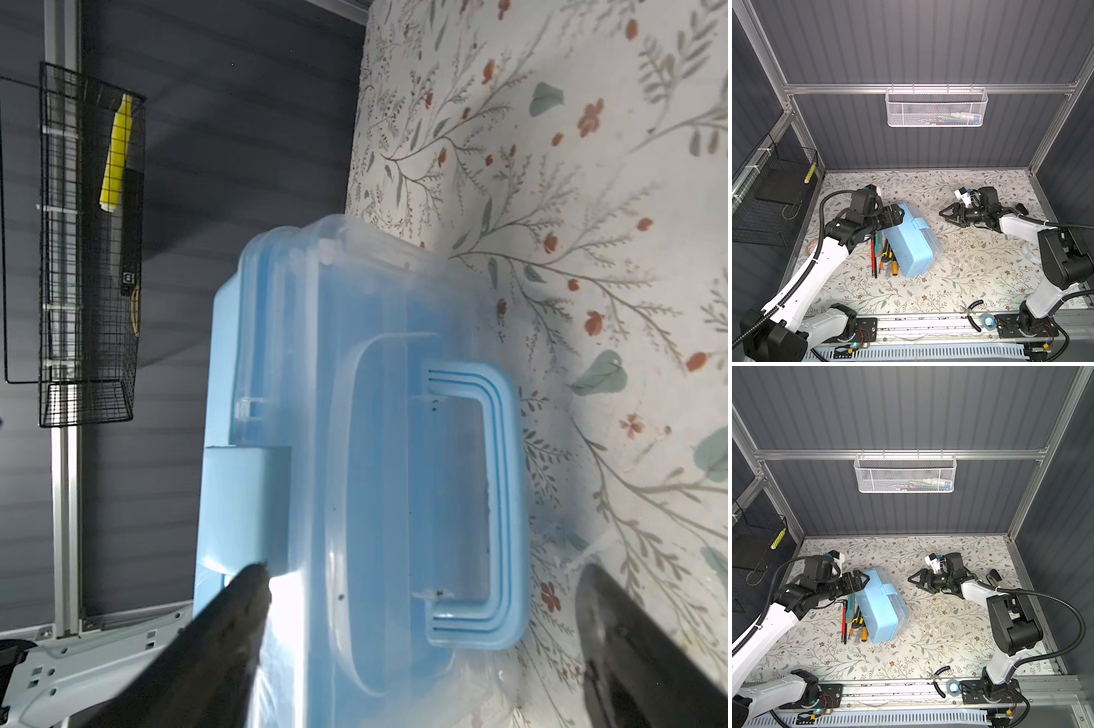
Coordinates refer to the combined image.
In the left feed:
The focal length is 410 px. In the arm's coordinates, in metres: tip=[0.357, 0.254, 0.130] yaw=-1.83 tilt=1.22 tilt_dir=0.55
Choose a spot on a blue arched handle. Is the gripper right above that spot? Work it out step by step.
Blue arched handle: pixel (497, 504)
Going straight down, the gripper lands at: (713, 541)
Gap right in the picture ~ -0.057 m
Gap up in the picture ~ 0.010 m
Picture right, in the arm's axes = (cos(yaw), sin(yaw)) = (cos(-1.83), sin(-1.83)) = (-0.256, -0.967)
Picture up, in the arm's axes = (-sin(yaw), cos(yaw)) = (0.967, -0.256)
Move = gap right * picture right + gap up * picture up = -0.057 * (-0.256, -0.967) + 0.010 * (0.967, -0.256) = (0.024, 0.053) m
New position = tip + move = (0.357, 0.254) + (0.024, 0.053) = (0.381, 0.307) m
Distance to move = sqrt(0.024**2 + 0.053**2) = 0.058 m
Lined up (within 0.02 m)? 0.058 >= 0.02, so no
